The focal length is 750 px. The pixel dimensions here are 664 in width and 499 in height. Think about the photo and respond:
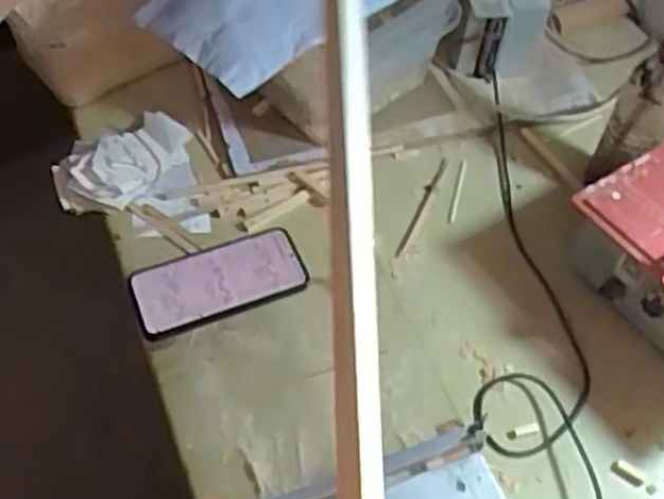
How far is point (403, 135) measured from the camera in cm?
100.4

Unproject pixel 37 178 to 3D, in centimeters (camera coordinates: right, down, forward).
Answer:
(-61.1, -14.8, 153.7)

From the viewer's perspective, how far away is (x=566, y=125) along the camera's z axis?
1017mm

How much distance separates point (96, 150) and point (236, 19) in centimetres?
23.2

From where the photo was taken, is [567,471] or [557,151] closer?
[567,471]

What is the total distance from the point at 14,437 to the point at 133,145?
3.738 ft

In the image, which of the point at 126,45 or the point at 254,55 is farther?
the point at 126,45

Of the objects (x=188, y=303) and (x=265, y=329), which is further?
(x=265, y=329)

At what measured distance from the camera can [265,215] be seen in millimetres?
920

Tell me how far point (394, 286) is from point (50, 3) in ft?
1.869

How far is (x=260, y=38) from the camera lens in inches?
31.63

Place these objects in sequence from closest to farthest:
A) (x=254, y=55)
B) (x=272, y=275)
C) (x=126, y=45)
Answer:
(x=272, y=275) < (x=254, y=55) < (x=126, y=45)

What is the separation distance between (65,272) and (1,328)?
23.9cm

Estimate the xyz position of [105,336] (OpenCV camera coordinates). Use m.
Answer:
(-0.509, 0.195, 1.675)

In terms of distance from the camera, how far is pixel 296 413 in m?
0.734

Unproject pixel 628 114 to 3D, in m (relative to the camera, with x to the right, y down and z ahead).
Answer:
(0.332, -0.152, 0.856)

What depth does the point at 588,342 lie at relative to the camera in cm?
83.4

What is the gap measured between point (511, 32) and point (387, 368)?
47.3cm

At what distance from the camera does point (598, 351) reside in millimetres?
825

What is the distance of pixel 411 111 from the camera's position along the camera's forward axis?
41.38 inches

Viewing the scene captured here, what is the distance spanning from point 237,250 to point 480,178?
0.376m

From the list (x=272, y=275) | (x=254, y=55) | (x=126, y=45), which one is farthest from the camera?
(x=126, y=45)

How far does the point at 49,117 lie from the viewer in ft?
4.695
